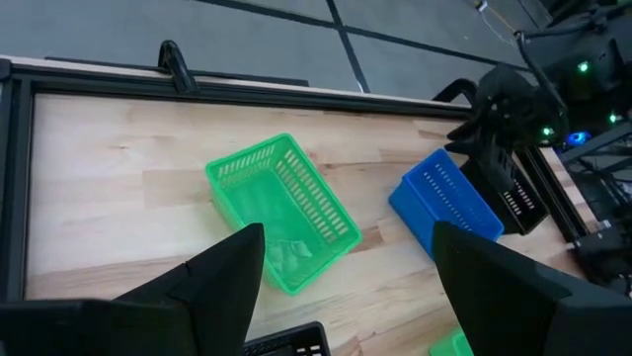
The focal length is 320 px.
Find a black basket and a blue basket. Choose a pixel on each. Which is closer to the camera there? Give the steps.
Black basket: at (301, 340), depth ≈ 30.8 cm
Blue basket: at (435, 196), depth ≈ 51.4 cm
Compare the depths: 30.8 < 51.4
Closer: black basket
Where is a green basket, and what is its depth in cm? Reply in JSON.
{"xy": [271, 191], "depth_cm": 39.6}
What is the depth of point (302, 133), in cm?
46.2
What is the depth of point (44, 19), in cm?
118.9
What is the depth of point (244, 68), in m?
1.544
